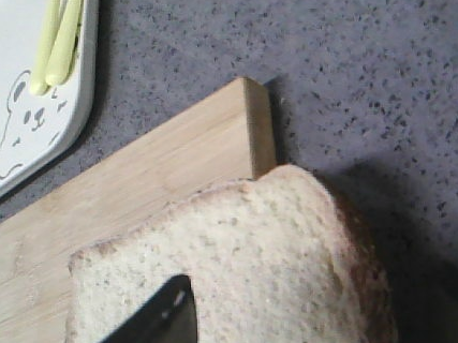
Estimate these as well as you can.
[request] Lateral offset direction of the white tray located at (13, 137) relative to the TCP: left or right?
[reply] Left
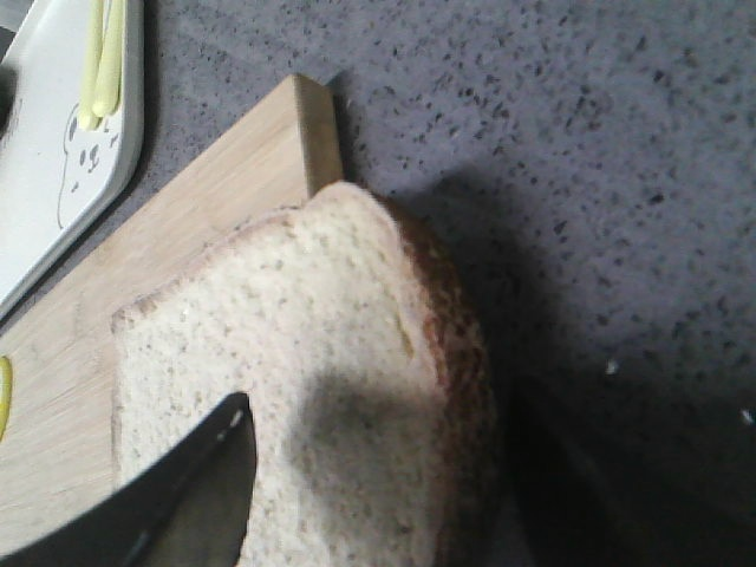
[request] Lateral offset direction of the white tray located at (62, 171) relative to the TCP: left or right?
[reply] Left
